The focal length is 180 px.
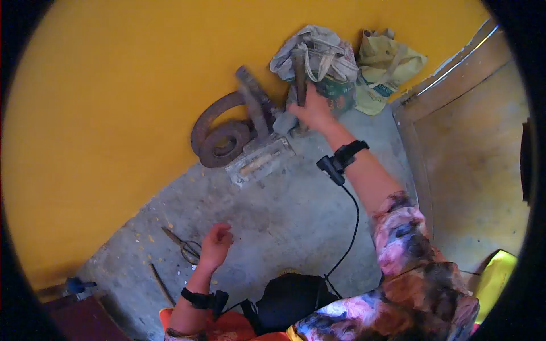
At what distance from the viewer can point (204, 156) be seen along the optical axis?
47.6cm

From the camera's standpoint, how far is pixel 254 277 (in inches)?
21.26

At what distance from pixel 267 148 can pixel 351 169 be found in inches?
13.77

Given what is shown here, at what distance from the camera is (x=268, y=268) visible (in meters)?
0.547

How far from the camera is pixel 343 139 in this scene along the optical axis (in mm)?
321

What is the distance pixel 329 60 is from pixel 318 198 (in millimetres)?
447

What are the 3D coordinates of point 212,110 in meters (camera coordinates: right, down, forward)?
(-0.129, -0.121, 0.379)

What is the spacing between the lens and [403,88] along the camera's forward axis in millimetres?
505

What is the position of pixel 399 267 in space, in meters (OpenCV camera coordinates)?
(0.154, 0.122, 0.133)

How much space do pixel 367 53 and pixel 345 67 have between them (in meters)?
0.310

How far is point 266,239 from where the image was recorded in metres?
0.562

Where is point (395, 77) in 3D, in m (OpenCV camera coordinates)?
(0.384, -0.259, 0.377)

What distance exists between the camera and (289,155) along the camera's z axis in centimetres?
60.9

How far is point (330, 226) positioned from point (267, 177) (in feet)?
0.929

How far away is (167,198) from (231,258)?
12.47 inches

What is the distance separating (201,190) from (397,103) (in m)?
0.867

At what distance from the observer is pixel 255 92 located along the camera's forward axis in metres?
0.338

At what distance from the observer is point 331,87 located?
1.226 feet
